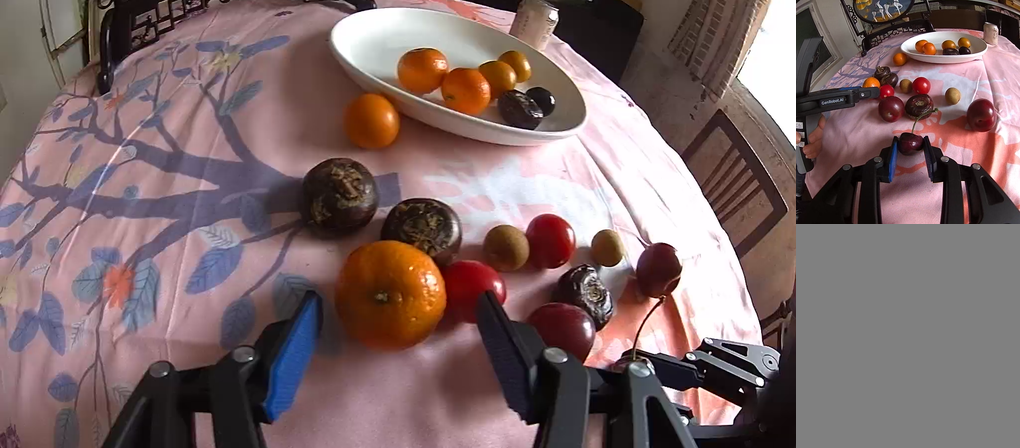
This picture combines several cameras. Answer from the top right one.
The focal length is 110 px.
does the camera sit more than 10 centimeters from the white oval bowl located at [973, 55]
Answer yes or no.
yes
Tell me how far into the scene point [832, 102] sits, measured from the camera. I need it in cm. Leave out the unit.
9.7
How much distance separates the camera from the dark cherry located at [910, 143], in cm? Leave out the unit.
10.4
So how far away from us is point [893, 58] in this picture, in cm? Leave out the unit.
24.7
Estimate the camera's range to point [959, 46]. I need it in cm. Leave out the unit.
22.7
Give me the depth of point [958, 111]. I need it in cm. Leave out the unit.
13.9
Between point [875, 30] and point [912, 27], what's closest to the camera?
point [912, 27]
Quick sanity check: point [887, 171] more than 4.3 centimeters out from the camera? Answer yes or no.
yes
